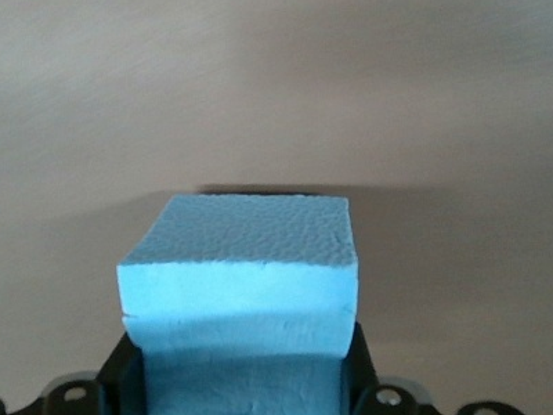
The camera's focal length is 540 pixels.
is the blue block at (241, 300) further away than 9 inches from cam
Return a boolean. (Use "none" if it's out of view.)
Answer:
False
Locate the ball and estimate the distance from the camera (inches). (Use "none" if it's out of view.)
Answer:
none
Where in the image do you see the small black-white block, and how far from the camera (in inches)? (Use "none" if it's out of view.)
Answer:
none
